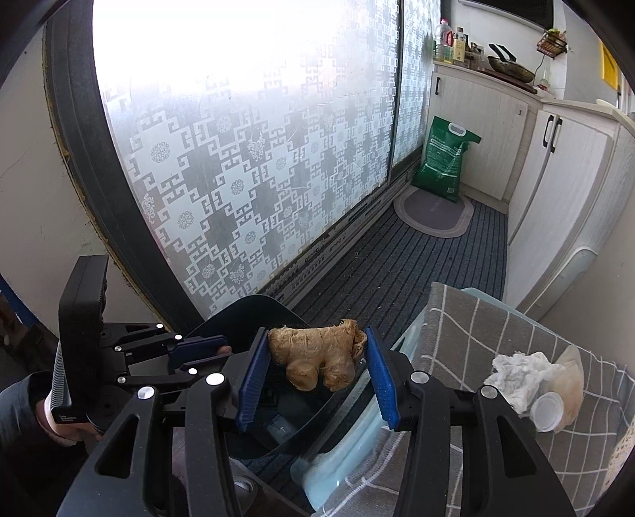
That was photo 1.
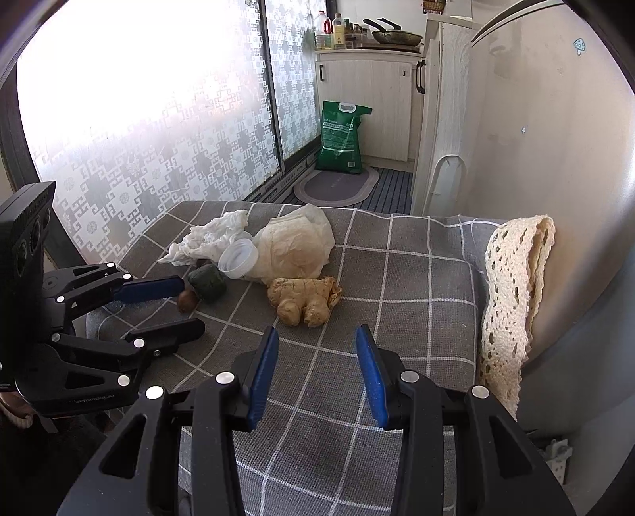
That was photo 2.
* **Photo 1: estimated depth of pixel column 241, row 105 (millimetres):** 309
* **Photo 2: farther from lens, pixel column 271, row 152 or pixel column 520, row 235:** pixel column 271, row 152
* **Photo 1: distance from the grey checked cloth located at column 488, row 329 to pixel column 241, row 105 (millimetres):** 426
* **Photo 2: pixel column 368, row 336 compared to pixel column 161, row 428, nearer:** pixel column 161, row 428
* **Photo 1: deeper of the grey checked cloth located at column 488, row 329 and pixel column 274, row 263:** pixel column 274, row 263
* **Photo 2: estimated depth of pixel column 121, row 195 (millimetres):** 411
